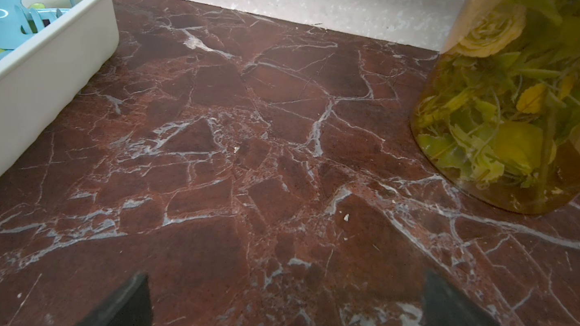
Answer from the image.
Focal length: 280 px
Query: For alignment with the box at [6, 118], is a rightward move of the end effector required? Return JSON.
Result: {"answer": false}
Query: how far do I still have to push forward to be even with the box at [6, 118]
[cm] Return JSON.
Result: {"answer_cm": 9.6}
